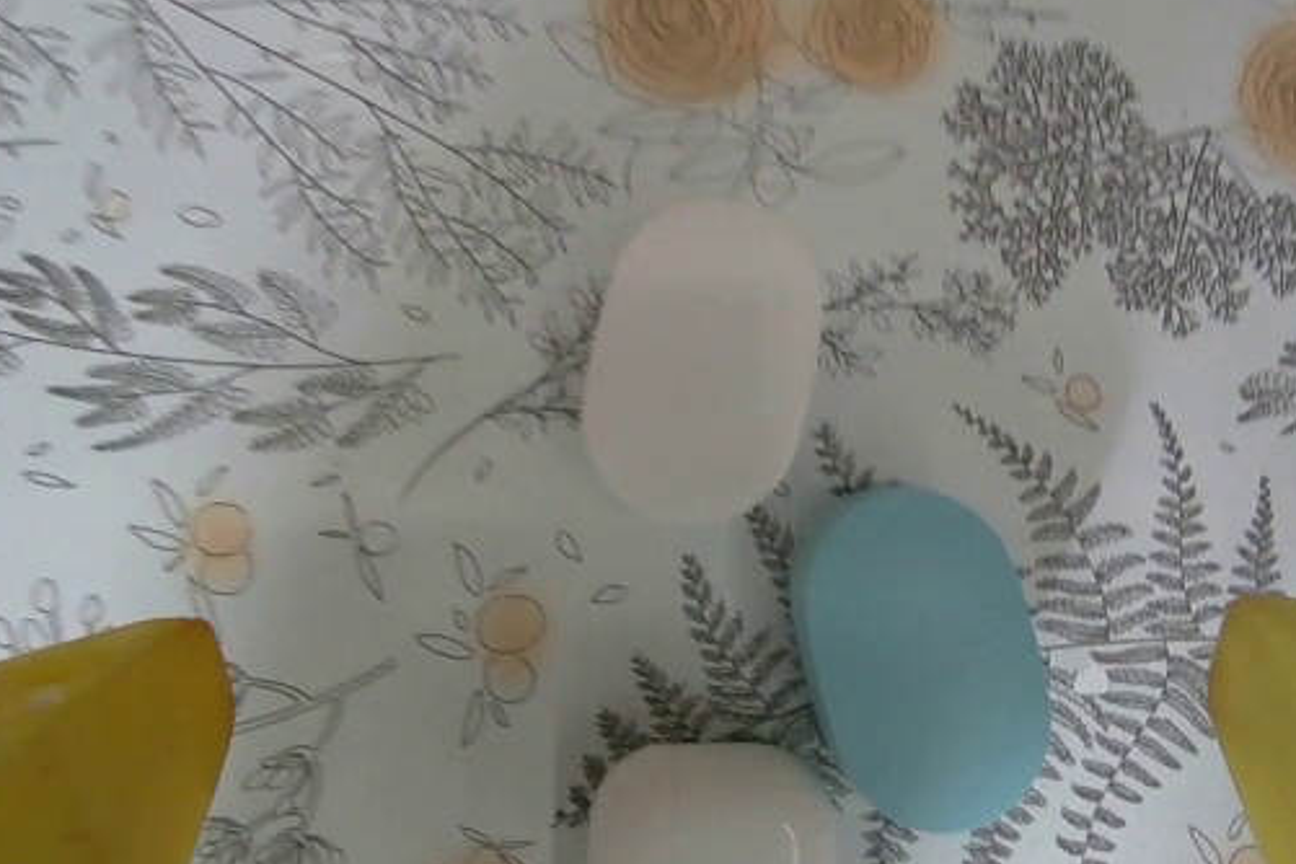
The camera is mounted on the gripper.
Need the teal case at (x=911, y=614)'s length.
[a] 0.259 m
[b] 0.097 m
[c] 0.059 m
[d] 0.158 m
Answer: c
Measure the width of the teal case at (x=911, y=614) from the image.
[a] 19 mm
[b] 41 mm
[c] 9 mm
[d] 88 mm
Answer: b
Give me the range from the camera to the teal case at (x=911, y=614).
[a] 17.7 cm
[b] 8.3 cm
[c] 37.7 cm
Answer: a
